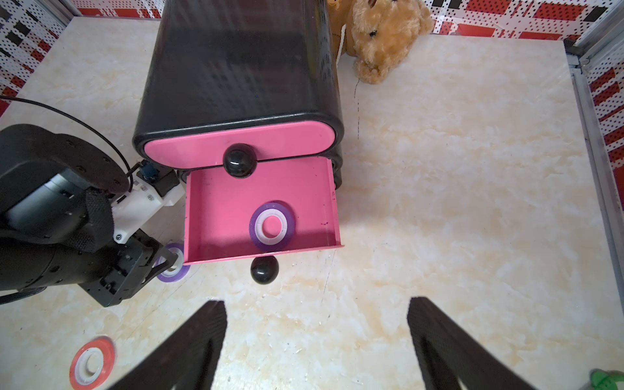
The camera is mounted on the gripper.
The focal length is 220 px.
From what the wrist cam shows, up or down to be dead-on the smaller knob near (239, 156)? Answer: Up.
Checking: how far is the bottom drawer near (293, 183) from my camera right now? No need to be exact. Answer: 28 centimeters.
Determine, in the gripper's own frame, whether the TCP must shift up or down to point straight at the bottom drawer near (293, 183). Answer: Down.
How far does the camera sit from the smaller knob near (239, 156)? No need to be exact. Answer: 19 centimeters.
